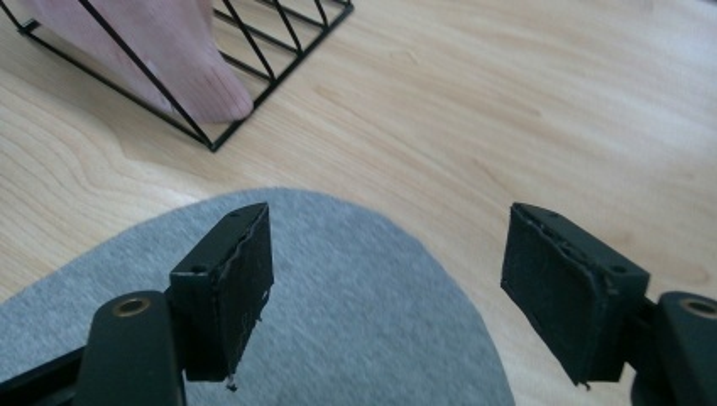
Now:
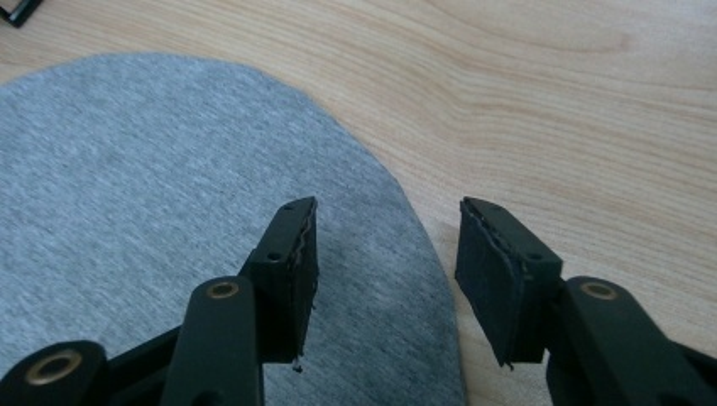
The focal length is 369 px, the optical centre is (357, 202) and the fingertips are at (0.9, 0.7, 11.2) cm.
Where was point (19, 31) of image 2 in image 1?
[214, 155]
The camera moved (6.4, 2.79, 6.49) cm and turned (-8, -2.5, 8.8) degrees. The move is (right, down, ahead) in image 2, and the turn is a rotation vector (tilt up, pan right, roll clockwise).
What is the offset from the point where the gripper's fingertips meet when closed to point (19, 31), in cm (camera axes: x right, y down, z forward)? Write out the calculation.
Match in image 1: (214, 155)
Lens distortion: small
Without the rotation = (214, 155) rotated by (8, 2.5, -8.8) degrees = (220, 124)
Parallax in x = 220 - 19 = 201 px
Pixels from centre = 220 - 357 = -137 px
Depth = (focal length × move right - pixels from centre × move ahead) / parallax = (369 × 6.4 - (-137) × 6.49) / 201 = (2361.6 - (-889.13)) / 201 = 3250.73 / 201 = 16.2 cm
Right of the camera = (x - centre x) × depth / focal length = (19 - 357) × 16.2 / 369 = -14.8 cm
Down from the camera = (y - centre y) × depth / focal length = (31 - 202) × 16.2 / 369 = -7.5 cm
From the fingertips = (right, down, depth) - fingertips = (-14.8, -7.5, 16.2) - (0.9, 0.7, 11.2) = (-15.7, -8.2, 5.0) cm
Would the fingertips close on that exact spot? no
